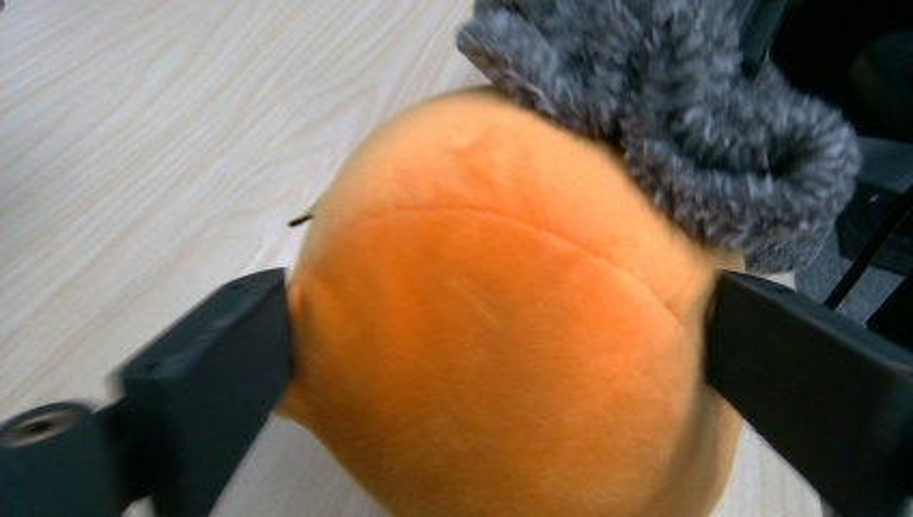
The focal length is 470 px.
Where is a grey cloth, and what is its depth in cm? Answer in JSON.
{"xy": [739, 149], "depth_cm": 9.2}
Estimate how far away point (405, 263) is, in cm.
8.3
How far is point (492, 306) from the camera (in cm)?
8.0
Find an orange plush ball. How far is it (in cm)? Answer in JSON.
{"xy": [502, 287], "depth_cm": 8.0}
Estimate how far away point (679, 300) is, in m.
0.083
